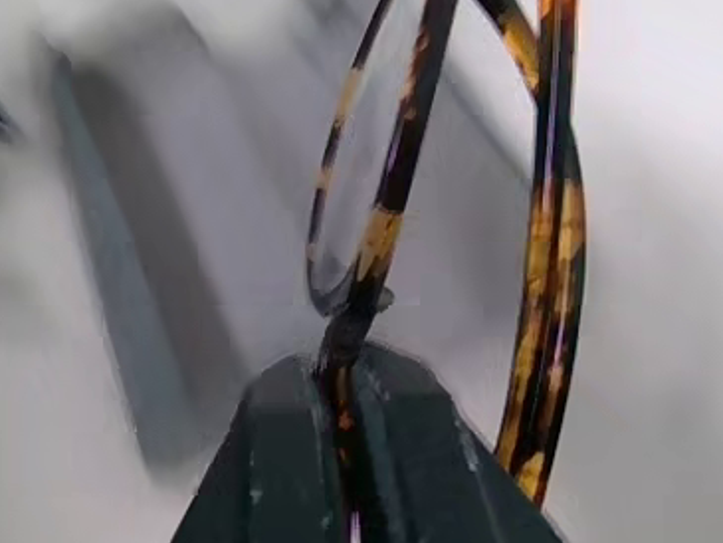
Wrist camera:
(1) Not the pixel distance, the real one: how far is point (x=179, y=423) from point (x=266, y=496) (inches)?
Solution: 6.0 inches
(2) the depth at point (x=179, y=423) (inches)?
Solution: About 8.3 inches.
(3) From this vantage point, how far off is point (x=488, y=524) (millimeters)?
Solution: Roughly 64 millimeters from the viewpoint.
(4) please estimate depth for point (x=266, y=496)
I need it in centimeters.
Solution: It's 6.5 centimeters away.
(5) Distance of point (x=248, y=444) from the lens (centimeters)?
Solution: Estimated at 7.2 centimeters.
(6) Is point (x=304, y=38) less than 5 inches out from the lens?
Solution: No.
